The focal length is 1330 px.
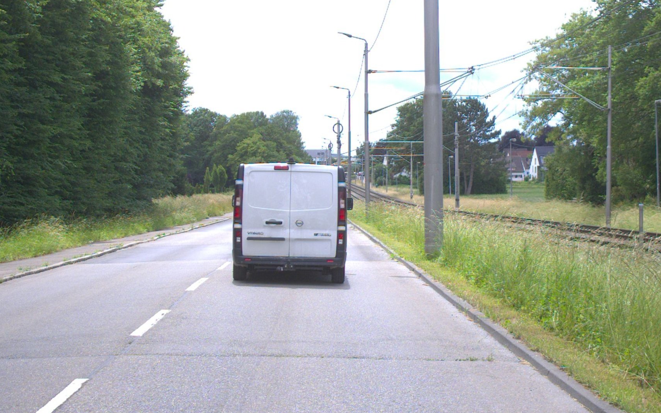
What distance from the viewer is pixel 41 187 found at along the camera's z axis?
45989 mm

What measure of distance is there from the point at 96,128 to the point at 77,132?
624cm

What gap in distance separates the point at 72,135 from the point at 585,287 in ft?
120

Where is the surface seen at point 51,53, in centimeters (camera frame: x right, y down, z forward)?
(-943, -515, 4496)

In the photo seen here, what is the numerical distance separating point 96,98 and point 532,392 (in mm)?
42059

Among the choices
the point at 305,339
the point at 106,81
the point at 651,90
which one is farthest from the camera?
the point at 651,90

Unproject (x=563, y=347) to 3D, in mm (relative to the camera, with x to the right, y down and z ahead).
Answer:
(2195, 1313, 12539)

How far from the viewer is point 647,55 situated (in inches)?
2809

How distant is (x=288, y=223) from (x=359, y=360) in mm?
8532

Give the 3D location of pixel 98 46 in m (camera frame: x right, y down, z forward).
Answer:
(-8.85, -6.07, 50.69)

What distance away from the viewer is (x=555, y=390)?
10.4 metres

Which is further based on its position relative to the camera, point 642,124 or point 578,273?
point 642,124

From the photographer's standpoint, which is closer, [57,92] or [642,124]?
[57,92]

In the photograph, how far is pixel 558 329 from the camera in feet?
45.8

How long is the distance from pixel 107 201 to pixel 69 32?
10.2m

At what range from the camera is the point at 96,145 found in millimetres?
52817

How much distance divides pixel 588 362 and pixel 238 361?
306 centimetres

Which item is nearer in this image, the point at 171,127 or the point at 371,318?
the point at 371,318

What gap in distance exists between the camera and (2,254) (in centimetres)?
3123

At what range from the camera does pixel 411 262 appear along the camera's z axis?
2931 centimetres

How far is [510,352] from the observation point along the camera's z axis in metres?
13.1

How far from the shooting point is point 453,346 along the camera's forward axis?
44.4 ft

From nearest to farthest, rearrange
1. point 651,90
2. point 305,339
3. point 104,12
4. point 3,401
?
point 3,401
point 305,339
point 104,12
point 651,90
